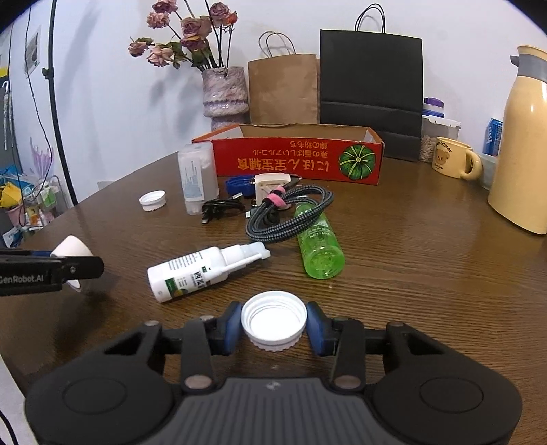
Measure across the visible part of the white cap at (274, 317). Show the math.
Physical size: about 3.6 cm
Edges: (274, 290), (274, 351)
Size in pixels = 351 - 290 = 61 px
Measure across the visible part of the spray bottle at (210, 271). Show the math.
Physical size: about 2.9 cm
Edges: (202, 249), (215, 284)
Size in pixels = sqrt((215 - 202)^2 + (284 - 249)^2) = 37 px
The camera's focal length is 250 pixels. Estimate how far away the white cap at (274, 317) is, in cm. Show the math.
Distance from the camera = focal length * physical size / size in pixels = 250 * 3.6 / 61 = 14.8 cm
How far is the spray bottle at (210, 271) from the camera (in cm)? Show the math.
Distance from the camera = focal length * physical size / size in pixels = 250 * 2.9 / 37 = 19.6 cm
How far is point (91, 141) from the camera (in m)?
0.992
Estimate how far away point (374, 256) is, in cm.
22.6
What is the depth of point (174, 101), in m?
0.768
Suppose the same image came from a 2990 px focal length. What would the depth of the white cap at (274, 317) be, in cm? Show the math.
Distance from the camera = focal length * physical size / size in pixels = 2990 * 3.6 / 61 = 176.5 cm
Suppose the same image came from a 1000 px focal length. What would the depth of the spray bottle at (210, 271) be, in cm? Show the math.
Distance from the camera = focal length * physical size / size in pixels = 1000 * 2.9 / 37 = 78.4 cm
